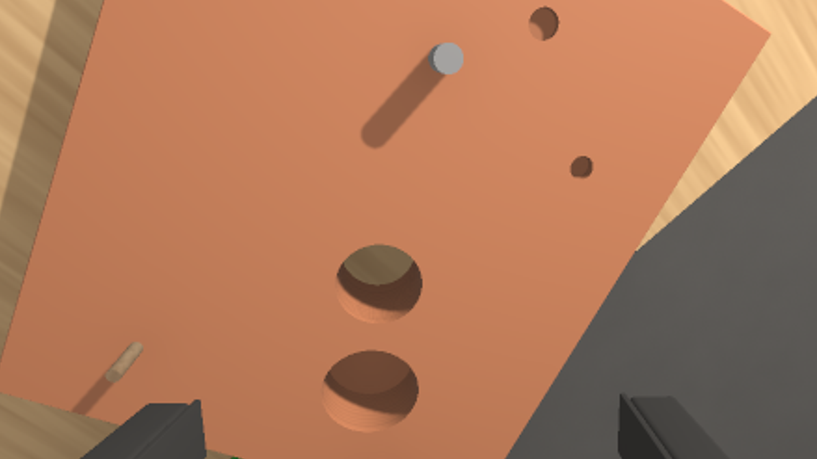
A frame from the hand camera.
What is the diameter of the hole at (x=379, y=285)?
1.2 inches.
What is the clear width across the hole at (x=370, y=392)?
1.4 inches.
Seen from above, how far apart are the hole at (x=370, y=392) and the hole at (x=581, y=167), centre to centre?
4.4 inches.
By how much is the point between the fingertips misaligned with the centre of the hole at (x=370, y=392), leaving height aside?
1.9 inches.
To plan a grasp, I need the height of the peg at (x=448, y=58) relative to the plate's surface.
0.6 inches.
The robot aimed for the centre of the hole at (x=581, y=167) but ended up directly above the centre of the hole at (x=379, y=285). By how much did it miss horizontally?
3.1 inches.
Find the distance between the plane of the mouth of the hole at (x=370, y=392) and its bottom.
1.0 inches.
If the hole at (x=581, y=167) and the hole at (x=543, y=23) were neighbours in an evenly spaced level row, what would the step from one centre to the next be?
1.9 inches.
